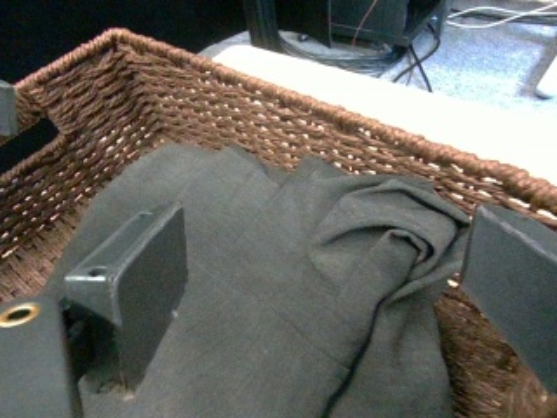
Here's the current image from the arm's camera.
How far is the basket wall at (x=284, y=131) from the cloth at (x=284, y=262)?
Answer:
9.3 centimetres
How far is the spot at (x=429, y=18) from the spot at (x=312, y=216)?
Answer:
162.5 centimetres
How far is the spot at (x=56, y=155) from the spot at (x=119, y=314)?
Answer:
30.9 centimetres
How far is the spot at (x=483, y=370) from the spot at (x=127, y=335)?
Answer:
22.5 centimetres
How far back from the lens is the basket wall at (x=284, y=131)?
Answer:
26.3 centimetres
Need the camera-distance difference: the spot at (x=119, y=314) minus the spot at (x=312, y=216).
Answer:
-16.3 centimetres
